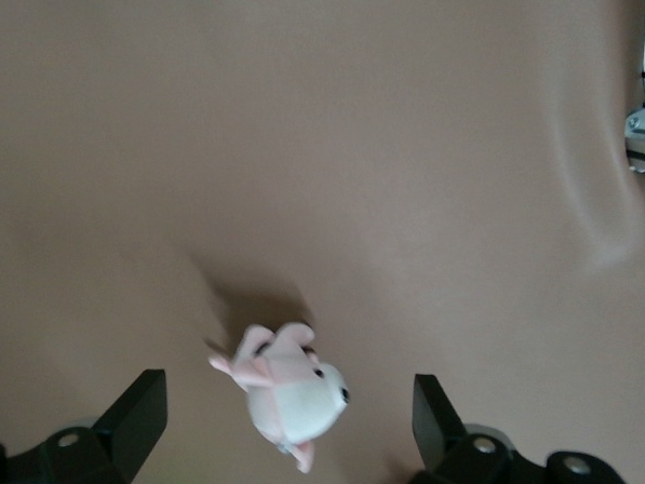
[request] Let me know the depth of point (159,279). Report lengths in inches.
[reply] 21.3 inches
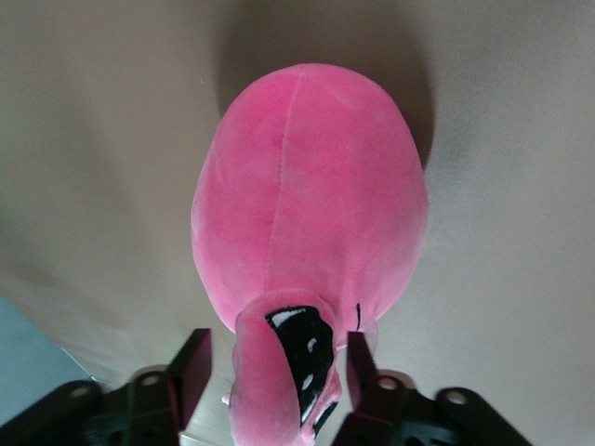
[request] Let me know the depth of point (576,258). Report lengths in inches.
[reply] 10.4 inches
